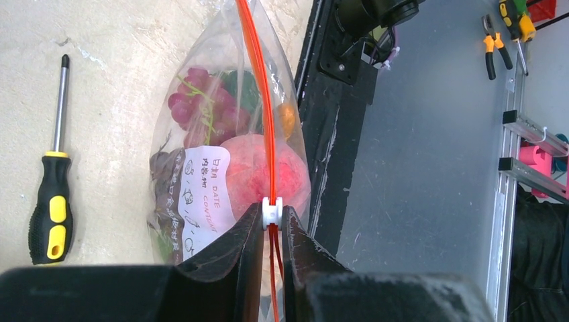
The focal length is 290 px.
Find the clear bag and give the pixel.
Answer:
(167, 134)

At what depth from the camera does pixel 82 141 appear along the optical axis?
0.289 metres

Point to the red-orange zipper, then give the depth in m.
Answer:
(266, 92), 0.140 m

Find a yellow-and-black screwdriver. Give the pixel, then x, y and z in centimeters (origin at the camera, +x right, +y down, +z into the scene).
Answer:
(54, 194), at (-21.0, 2.9, 25.7)

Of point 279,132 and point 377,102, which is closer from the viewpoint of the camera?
point 279,132

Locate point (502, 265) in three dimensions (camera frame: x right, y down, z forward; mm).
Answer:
(466, 226, 624)

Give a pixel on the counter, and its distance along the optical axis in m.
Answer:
(127, 60), 0.314 m

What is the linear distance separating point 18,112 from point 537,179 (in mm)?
943

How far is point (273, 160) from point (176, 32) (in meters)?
0.279

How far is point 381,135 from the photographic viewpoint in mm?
475

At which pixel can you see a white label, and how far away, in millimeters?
(205, 190), 170 millimeters

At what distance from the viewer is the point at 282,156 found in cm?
15.7

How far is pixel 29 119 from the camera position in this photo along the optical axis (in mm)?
271

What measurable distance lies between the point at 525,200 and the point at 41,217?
110.8 cm

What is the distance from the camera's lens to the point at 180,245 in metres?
0.190

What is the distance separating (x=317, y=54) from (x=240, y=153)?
31.4 centimetres

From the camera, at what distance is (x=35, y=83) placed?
27.4 centimetres

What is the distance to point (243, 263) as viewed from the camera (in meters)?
0.078

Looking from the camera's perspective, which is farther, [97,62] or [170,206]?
[97,62]

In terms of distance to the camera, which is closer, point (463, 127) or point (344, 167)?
point (344, 167)

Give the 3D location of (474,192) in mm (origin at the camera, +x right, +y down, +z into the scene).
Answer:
(385, 62, 593)

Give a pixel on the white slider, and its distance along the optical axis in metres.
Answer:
(270, 214), 0.130 metres

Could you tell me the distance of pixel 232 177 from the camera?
0.159 m
